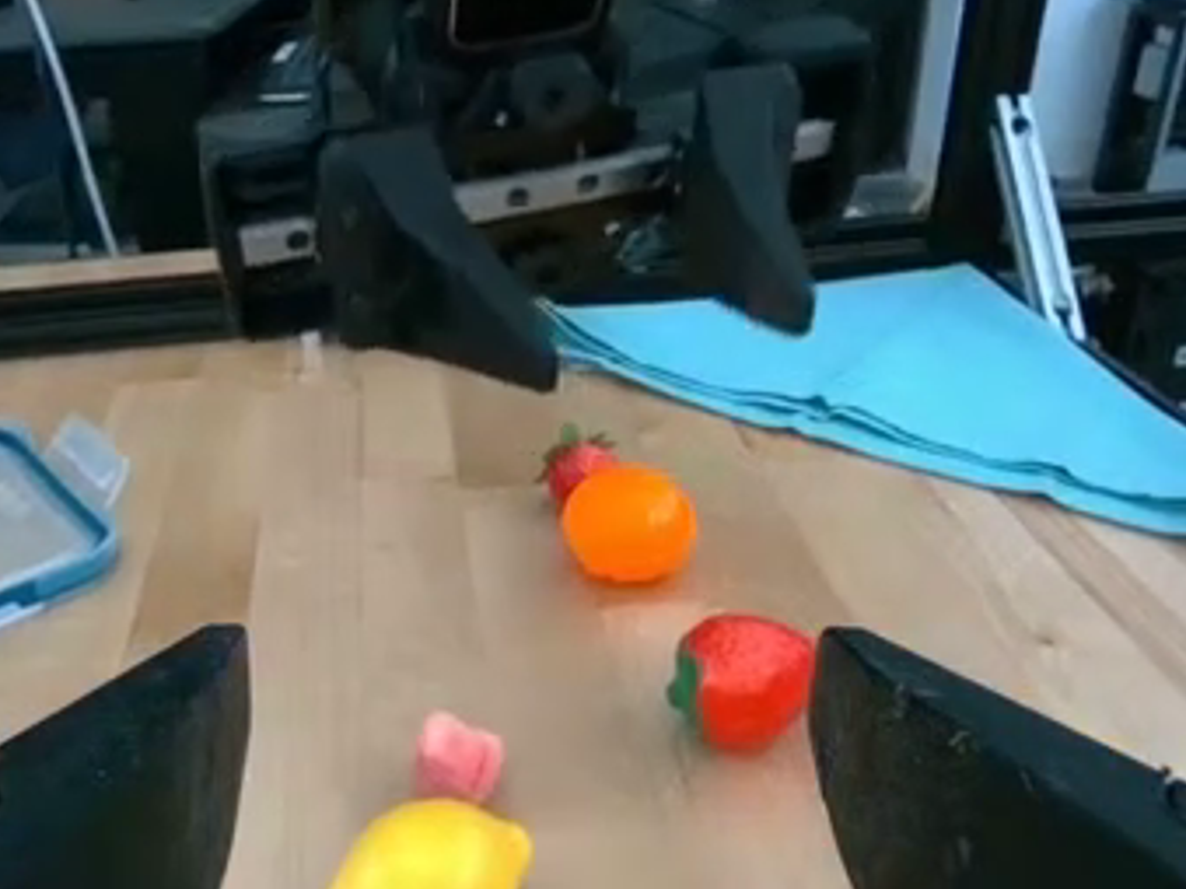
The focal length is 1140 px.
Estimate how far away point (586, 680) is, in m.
0.415
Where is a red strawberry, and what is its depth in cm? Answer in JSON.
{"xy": [582, 449], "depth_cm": 49.5}
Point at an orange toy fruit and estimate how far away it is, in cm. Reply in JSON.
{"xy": [627, 516], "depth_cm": 45.0}
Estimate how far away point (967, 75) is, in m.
0.661
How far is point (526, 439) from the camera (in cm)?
57.5
